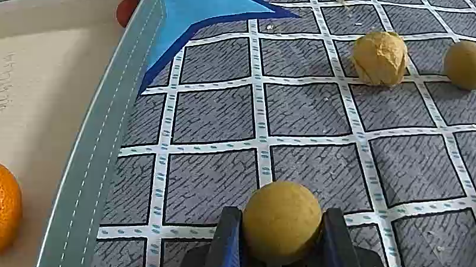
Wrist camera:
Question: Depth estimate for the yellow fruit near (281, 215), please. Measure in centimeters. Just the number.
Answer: 10.8

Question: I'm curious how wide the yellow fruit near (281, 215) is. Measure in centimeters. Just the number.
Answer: 2.4

